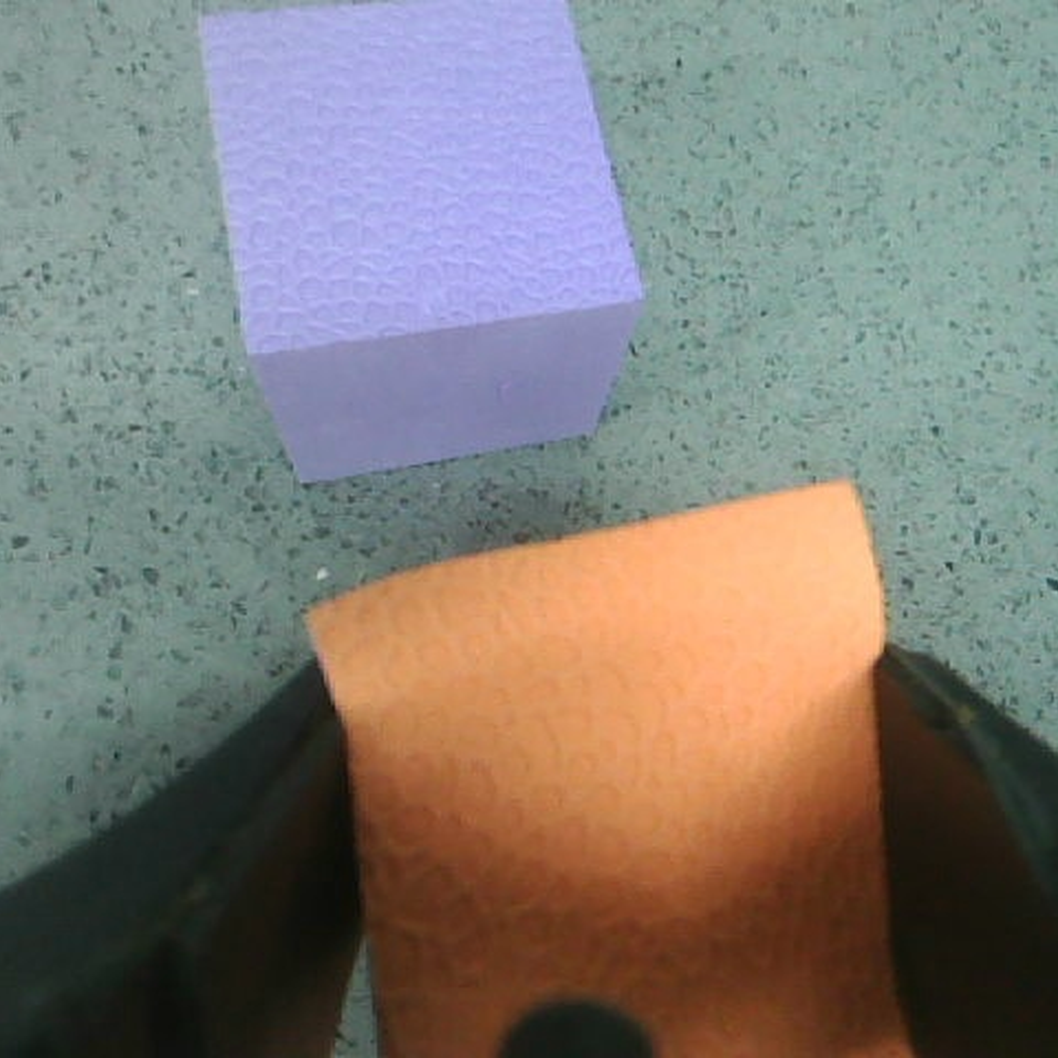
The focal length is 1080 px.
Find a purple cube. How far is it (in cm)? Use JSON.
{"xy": [424, 221], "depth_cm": 16.6}
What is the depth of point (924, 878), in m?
0.101
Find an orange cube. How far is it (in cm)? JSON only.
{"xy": [611, 750], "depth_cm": 10.6}
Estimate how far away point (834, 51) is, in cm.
26.4
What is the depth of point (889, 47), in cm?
26.7
